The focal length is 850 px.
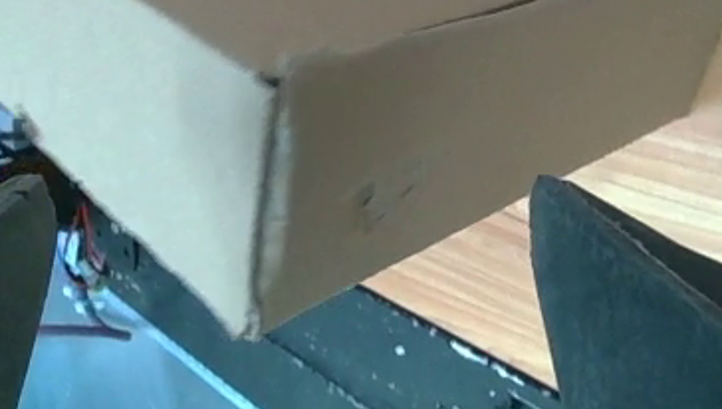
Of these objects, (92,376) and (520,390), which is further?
(92,376)

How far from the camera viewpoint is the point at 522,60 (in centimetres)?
19.9

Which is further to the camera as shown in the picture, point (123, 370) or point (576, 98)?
point (123, 370)

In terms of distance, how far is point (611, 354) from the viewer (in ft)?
0.373

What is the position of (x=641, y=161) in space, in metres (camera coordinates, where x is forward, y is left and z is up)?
(0.308, -0.098, 0.016)

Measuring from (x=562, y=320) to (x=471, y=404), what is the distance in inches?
11.03

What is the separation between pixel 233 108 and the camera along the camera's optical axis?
0.510 ft

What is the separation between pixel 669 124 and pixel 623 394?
20.6cm

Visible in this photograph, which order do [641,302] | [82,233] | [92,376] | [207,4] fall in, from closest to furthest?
[641,302], [207,4], [82,233], [92,376]

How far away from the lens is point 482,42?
0.184 m

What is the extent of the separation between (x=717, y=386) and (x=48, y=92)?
0.585 ft

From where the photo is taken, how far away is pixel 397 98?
172 millimetres

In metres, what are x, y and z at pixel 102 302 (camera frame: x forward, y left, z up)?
(0.670, 0.204, -0.076)

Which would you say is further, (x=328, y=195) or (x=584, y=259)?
(x=328, y=195)

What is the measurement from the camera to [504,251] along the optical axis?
1.205ft

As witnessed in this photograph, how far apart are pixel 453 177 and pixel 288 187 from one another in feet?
0.180

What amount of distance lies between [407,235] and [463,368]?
8.45 inches

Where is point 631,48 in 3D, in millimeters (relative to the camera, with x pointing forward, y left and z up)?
(236, -74, 43)

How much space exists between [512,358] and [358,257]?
8.20 inches

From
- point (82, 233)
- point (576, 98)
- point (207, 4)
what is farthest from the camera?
point (82, 233)

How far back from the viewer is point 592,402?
4.85 inches

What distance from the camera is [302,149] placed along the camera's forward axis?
158mm

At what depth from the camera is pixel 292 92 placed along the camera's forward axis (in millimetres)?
149
